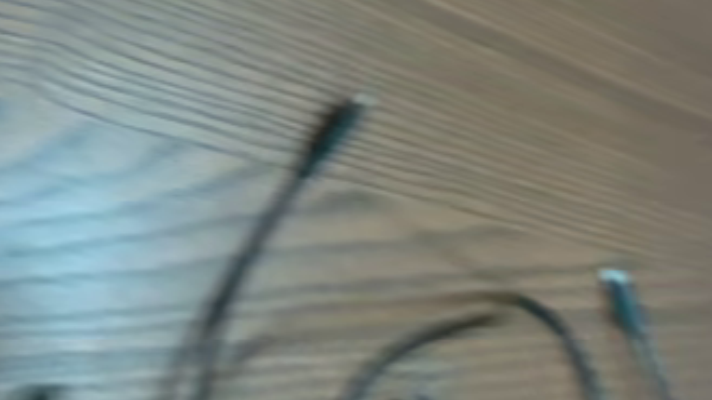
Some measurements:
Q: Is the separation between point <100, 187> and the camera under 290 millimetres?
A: Yep
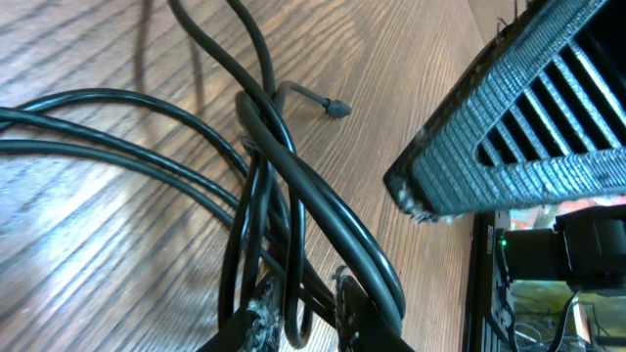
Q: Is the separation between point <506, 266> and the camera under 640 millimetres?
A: Yep
